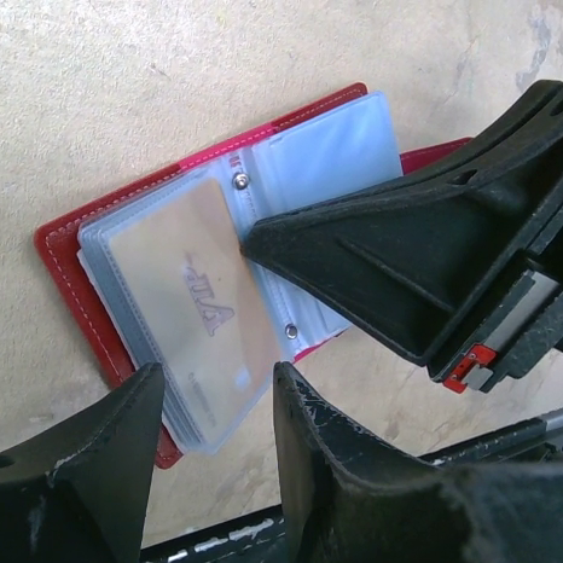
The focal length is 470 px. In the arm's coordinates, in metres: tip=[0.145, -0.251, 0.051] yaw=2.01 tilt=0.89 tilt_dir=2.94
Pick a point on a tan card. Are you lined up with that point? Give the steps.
Tan card: pixel (179, 259)
Where the gripper would land if lowered vertically: (182, 356)
Error right in the picture ~ 0.001 m
Error up in the picture ~ 0.034 m
Picture right, in the arm's axes = (cos(yaw), sin(yaw)) = (cos(2.01), sin(2.01)) = (-0.425, 0.905)
Picture up, in the arm's axes = (-sin(yaw), cos(yaw)) = (-0.905, -0.425)
Move = error right * picture right + error up * picture up = 0.001 * (-0.425, 0.905) + 0.034 * (-0.905, -0.425) = (-0.031, -0.014) m
New position = tip + move = (0.145, -0.251) + (-0.031, -0.014) = (0.114, -0.265) m
Length of the move = sqrt((-0.031)**2 + (-0.014)**2) = 0.034 m
Lined up (within 0.02 m)? 0.034 >= 0.02, so no
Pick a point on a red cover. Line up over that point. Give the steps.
Red cover: pixel (56, 236)
Where the gripper would land if lowered vertically: (182, 356)
Error right in the picture ~ -0.037 m
Error up in the picture ~ 0.043 m
Picture right, in the arm's axes = (cos(yaw), sin(yaw)) = (cos(2.01), sin(2.01)) = (-0.425, 0.905)
Picture up, in the arm's axes = (-sin(yaw), cos(yaw)) = (-0.905, -0.425)
Move = error right * picture right + error up * picture up = -0.037 * (-0.425, 0.905) + 0.043 * (-0.905, -0.425) = (-0.023, -0.052) m
New position = tip + move = (0.145, -0.251) + (-0.023, -0.052) = (0.122, -0.303) m
Length of the move = sqrt((-0.023)**2 + (-0.052)**2) = 0.057 m
Already lined up (within 0.02 m)? 0.057 >= 0.02, so no
